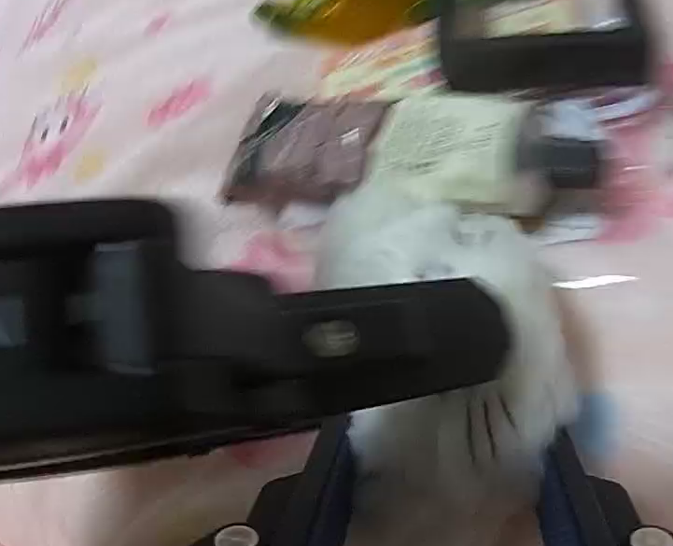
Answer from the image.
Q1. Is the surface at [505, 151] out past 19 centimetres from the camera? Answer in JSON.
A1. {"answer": false}

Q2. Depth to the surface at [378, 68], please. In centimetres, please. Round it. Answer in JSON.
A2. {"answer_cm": 22}

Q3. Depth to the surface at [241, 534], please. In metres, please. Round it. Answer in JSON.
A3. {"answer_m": 0.08}

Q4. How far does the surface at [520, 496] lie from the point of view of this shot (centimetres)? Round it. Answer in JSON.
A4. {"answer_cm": 11}

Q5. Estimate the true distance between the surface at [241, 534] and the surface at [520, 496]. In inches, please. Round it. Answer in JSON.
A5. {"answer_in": 2}

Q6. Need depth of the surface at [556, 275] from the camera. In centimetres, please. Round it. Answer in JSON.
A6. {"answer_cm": 15}

